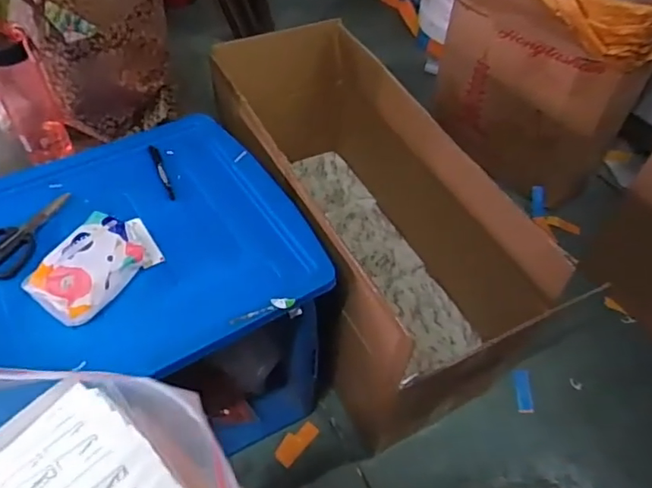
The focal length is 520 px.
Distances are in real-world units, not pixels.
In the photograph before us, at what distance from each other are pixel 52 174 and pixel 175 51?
1.451m

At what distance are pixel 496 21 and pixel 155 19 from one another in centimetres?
87.1

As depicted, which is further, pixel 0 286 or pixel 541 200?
pixel 541 200

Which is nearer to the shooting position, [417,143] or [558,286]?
[558,286]

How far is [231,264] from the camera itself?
746mm

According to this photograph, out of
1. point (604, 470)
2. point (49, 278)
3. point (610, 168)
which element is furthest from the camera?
point (610, 168)

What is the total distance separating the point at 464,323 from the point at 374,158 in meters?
0.459

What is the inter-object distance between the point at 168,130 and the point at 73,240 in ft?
1.070

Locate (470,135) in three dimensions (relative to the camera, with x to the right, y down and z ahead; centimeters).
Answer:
(41.5, -31.2, 148.6)

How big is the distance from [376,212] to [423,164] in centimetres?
22.2

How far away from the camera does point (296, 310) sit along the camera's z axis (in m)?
0.703

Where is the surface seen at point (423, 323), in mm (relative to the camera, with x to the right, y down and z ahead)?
(202, 166, 1078)

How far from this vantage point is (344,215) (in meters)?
1.283

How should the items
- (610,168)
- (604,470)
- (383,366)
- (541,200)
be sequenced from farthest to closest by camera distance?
(610,168) → (541,200) → (604,470) → (383,366)

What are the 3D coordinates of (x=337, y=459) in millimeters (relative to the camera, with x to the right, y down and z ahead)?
(23, 419, 1014)

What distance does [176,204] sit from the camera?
2.662 feet

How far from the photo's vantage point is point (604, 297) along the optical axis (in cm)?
143.8

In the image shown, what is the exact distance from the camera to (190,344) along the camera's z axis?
64.8 cm

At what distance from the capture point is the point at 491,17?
1331 millimetres

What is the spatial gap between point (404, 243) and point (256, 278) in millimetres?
594

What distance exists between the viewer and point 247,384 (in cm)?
91.8

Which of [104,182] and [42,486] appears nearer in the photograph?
[42,486]

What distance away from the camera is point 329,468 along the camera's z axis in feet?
3.313
